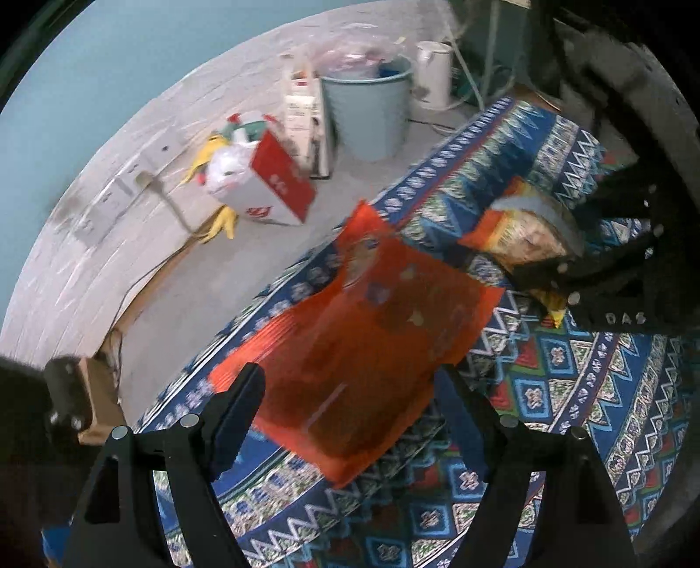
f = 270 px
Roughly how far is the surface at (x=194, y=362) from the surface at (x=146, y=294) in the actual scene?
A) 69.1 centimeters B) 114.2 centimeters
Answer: A
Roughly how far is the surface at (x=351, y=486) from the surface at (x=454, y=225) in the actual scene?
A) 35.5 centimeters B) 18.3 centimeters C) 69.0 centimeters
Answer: B
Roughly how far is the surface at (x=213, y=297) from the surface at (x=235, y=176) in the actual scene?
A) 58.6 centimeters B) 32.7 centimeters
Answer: B
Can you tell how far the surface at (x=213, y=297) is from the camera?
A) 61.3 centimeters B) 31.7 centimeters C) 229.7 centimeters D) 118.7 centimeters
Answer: A
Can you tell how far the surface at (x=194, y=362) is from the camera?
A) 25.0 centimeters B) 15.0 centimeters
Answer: B
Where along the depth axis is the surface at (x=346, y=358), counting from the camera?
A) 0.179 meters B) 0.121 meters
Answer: B
